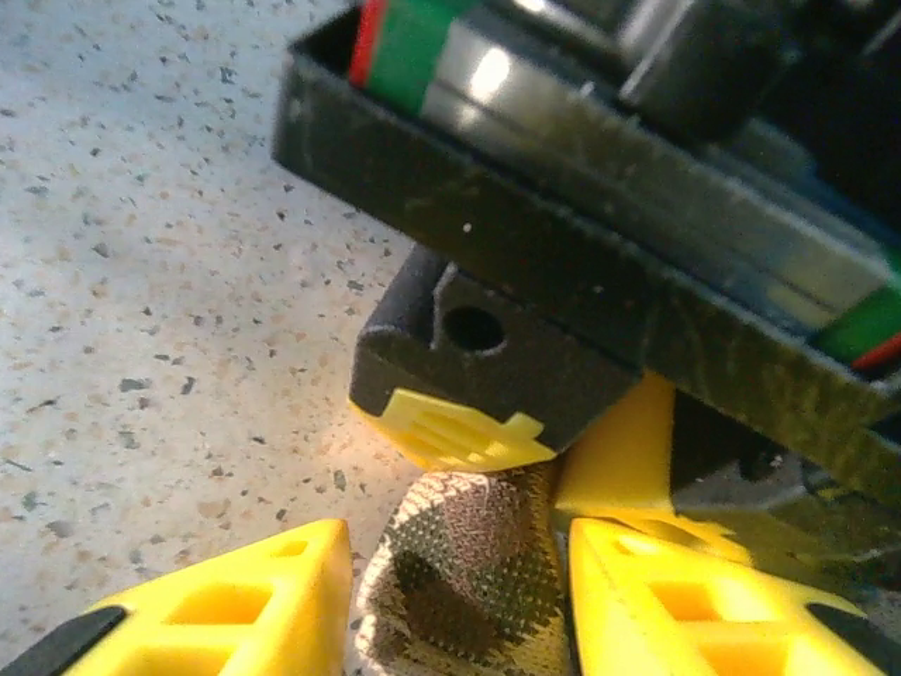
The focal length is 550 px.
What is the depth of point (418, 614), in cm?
8.7
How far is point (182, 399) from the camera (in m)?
0.116
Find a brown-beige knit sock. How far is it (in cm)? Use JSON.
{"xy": [461, 592], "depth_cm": 8.6}
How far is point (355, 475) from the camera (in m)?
0.123
